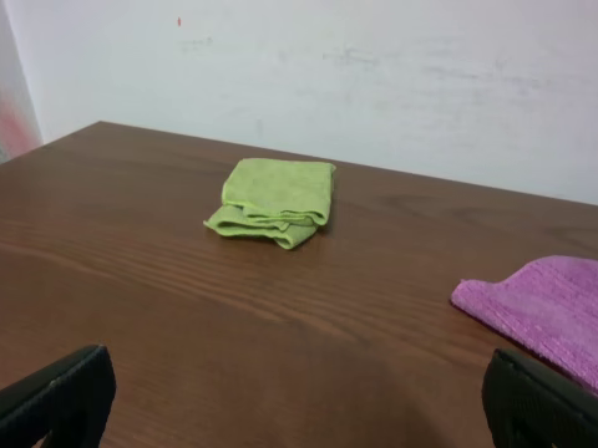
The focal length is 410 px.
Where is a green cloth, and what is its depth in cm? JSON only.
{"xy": [277, 191], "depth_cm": 45.1}
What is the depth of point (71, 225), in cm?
43.8
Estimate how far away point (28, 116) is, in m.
0.80
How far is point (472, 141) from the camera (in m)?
0.58
